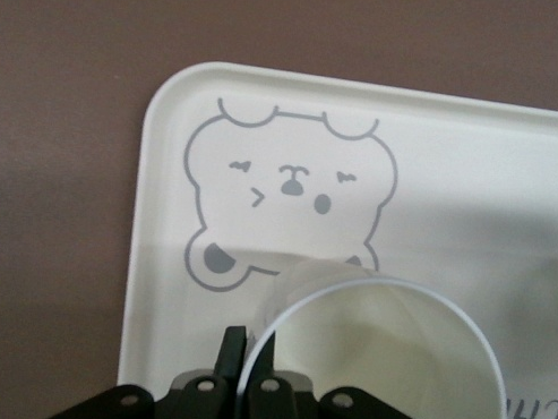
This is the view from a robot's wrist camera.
how far away is the point at column 250, row 405 from the camera in this shot
In m, please.

0.11 m from the camera.

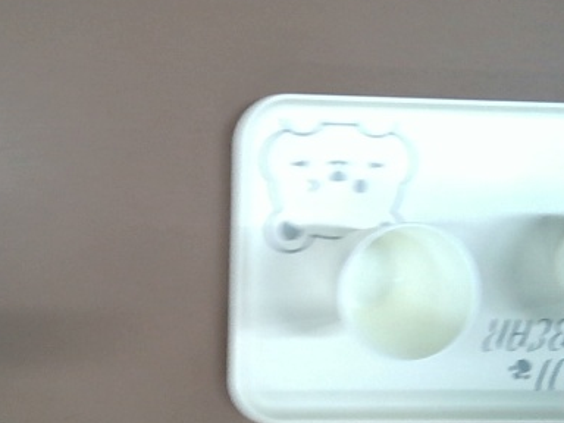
how far away is the point at column 539, row 132 from the camera in this shot
In m, please.

0.41 m from the camera.

